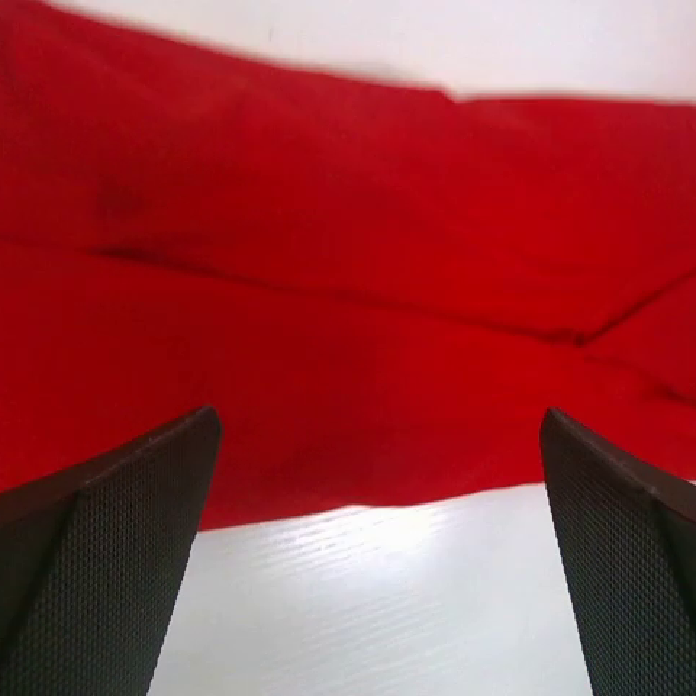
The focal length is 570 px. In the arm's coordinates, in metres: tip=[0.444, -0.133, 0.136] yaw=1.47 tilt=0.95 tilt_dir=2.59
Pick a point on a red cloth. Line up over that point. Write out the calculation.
Red cloth: pixel (380, 271)
Spot straight below the gripper: (250, 376)
Gap right in the picture ≈ 0.059 m
Gap up in the picture ≈ 0.047 m
Picture right, in the arm's axes = (cos(yaw), sin(yaw)) = (cos(1.47), sin(1.47)) = (0.101, 0.995)
Picture up, in the arm's axes = (-sin(yaw), cos(yaw)) = (-0.995, 0.101)
Move = gap right · picture right + gap up · picture up = 0.059 · (0.101, 0.995) + 0.047 · (-0.995, 0.101) = (-0.041, 0.063) m
Target = tip + move = (0.444, -0.133) + (-0.041, 0.063) = (0.403, -0.070) m
Length of the move = √((-0.041)² + 0.063²) = 0.075 m
Lined up already (within 0.02 m)? 0.075 ≥ 0.02, so no
